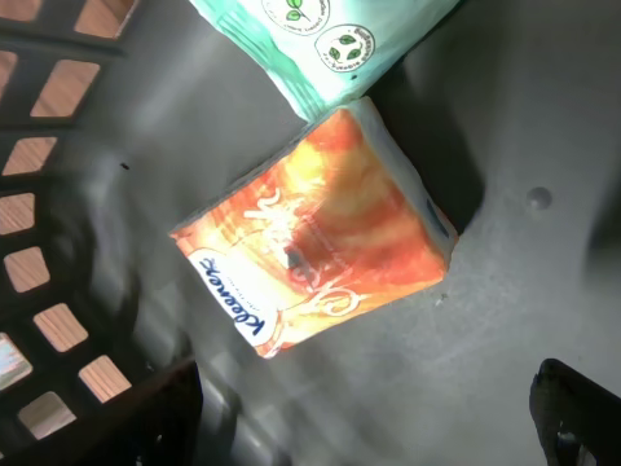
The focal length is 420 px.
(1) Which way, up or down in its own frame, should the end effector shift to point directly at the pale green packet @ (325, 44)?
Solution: Up.
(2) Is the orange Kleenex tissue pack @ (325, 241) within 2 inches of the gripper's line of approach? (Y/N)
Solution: Y.
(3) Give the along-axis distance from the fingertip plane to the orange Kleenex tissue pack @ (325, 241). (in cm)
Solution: ~2.8 centimeters.
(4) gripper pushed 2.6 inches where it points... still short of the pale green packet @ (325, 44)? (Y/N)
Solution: N.
